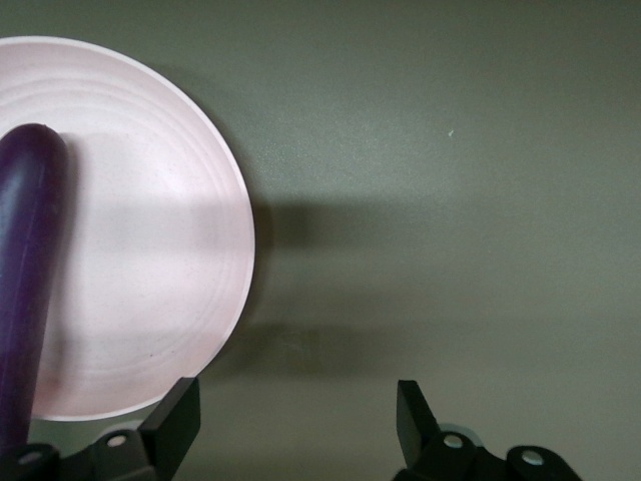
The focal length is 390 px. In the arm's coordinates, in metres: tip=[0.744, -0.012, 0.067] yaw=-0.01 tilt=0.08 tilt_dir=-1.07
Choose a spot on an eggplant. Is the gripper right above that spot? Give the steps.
Eggplant: at (34, 157)
Going straight down, the gripper lands at: (301, 327)
Gap right in the image ≈ -0.124 m
Gap up in the image ≈ 0.102 m
Image right, in the arm's axes = (cos(yaw), sin(yaw)) = (cos(-0.01), sin(-0.01)) = (1.000, -0.010)
Image up, in the arm's axes = (-sin(yaw), cos(yaw)) = (0.010, 1.000)
Move = gap right × image right + gap up × image up = -0.124 × (1.000, -0.010) + 0.102 × (0.010, 1.000) = (-0.123, 0.103) m
Target = tip + move = (0.744, -0.012) + (-0.123, 0.103) = (0.621, 0.091) m
Length of the move = √((-0.123)² + 0.103²) = 0.160 m
Lined up (within 0.02 m)? 0.160 ≥ 0.02, so no
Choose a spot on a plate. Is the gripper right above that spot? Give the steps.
Plate: at (156, 265)
Going straight down, the gripper lands at: (301, 327)
Gap right in the image ≈ -0.083 m
Gap up in the image ≈ 0.042 m
Image right, in the arm's axes = (cos(yaw), sin(yaw)) = (cos(-0.01), sin(-0.01)) = (1.000, -0.010)
Image up, in the arm's axes = (-sin(yaw), cos(yaw)) = (0.010, 1.000)
Move = gap right × image right + gap up × image up = -0.083 × (1.000, -0.010) + 0.042 × (0.010, 1.000) = (-0.083, 0.043) m
Target = tip + move = (0.744, -0.012) + (-0.083, 0.043) = (0.661, 0.031) m
Length of the move = √((-0.083)² + 0.043²) = 0.093 m
Lined up (within 0.02 m)? 0.093 ≥ 0.02, so no
